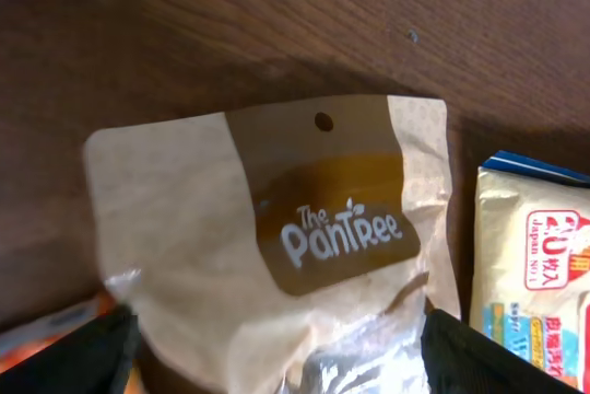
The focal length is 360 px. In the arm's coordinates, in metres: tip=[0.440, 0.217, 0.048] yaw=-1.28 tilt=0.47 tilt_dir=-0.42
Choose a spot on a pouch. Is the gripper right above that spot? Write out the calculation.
Pouch: at (260, 220)
Where the gripper would land: (261, 305)
Offset right in the image ≈ 0.001 m
Offset up in the image ≈ 0.025 m
Image right, in the arm's axes = (cos(yaw), sin(yaw)) = (cos(-1.28), sin(-1.28)) = (0.287, -0.958)
Image up, in the arm's axes = (-sin(yaw), cos(yaw)) = (0.958, 0.287)
Move = offset right * image right + offset up * image up = 0.001 * (0.287, -0.958) + 0.025 * (0.958, 0.287) = (0.024, 0.006) m
Target = tip + move = (0.440, 0.217) + (0.024, 0.006) = (0.464, 0.223) m
Distance to move = sqrt(0.024^2 + 0.006^2) = 0.025 m
Lined up (within 0.02 m)? 0.025 >= 0.02, so no
